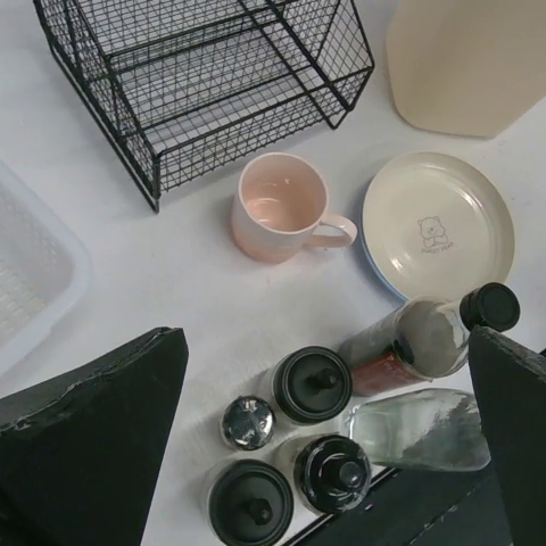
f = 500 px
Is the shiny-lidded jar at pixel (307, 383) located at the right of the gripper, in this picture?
No.
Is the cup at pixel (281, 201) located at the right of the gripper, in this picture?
No.
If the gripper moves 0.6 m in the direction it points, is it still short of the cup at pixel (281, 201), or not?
No.
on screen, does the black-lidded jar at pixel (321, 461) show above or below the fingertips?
Below.
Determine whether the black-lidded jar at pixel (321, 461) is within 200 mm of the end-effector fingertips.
No.
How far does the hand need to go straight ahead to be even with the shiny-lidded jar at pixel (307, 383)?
10.6 cm.
